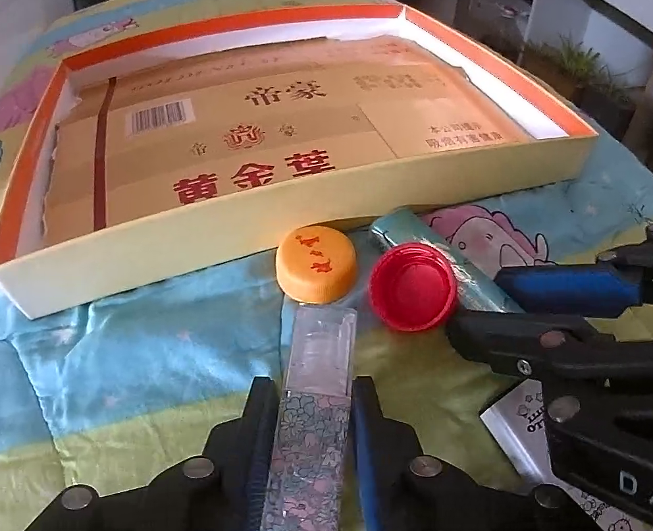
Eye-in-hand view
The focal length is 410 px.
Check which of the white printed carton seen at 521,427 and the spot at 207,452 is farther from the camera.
white printed carton seen at 521,427
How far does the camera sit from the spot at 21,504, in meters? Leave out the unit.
0.087
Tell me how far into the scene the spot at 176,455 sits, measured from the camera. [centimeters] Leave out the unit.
10.7
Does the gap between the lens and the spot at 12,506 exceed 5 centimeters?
Yes.
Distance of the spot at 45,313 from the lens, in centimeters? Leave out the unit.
13.2
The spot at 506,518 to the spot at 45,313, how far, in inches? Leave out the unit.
6.5
